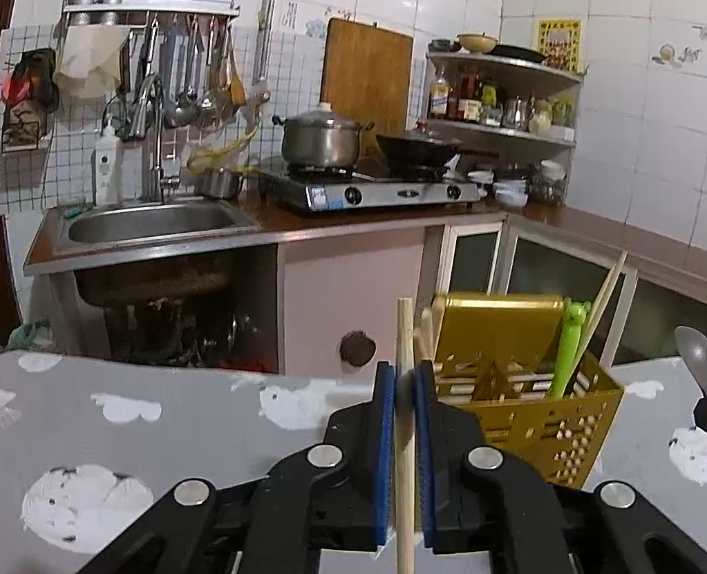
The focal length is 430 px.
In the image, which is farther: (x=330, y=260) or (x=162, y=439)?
(x=330, y=260)

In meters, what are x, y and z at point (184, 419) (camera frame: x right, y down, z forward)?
(-0.166, 0.128, 0.378)

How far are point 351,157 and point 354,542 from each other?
1.289 meters

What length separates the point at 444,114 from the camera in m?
1.818

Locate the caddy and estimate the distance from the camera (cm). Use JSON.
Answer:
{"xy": [524, 411], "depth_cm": 24.6}

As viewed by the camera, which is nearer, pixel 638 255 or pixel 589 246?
pixel 638 255

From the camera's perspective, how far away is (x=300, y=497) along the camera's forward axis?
0.069 m

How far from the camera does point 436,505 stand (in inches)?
2.74

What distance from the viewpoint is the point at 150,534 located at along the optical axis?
58 mm

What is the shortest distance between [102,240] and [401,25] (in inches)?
58.76

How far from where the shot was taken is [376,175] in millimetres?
1415

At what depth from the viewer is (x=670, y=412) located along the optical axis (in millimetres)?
403

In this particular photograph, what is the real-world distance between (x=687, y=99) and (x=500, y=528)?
198.2cm

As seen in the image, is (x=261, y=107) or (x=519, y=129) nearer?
(x=261, y=107)

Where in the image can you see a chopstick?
[405,494]

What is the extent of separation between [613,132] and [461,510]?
2.042 metres

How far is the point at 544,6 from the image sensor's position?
66.56 inches

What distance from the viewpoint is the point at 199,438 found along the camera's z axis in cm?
35.9

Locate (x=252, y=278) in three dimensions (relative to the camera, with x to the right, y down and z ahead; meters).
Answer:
(-0.280, -0.022, 1.162)
